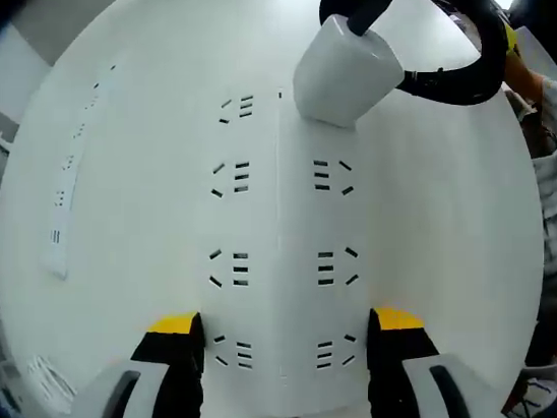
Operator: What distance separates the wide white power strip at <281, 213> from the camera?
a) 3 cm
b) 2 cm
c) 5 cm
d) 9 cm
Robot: d) 9 cm
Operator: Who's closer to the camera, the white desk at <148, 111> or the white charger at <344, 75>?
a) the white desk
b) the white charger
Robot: b) the white charger
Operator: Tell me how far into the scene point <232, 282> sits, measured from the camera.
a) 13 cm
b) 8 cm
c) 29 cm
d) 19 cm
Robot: b) 8 cm
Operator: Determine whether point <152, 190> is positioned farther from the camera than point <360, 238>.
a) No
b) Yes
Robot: b) Yes
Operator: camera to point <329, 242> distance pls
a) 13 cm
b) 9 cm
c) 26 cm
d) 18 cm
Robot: b) 9 cm
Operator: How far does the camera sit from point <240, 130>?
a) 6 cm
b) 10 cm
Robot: b) 10 cm
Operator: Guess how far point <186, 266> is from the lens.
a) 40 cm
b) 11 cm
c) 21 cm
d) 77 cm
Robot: b) 11 cm
